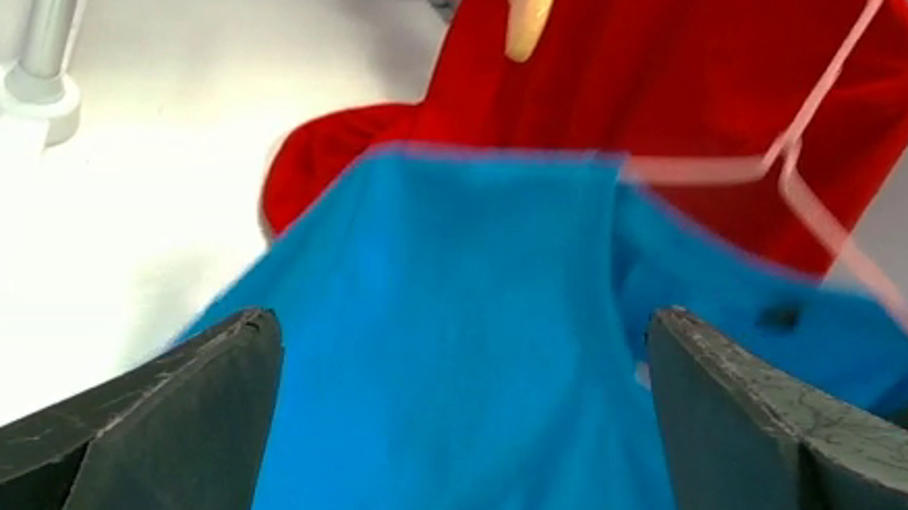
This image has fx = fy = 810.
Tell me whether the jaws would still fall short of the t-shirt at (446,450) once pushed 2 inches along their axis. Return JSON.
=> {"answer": true}
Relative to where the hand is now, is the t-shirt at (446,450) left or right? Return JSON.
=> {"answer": "left"}
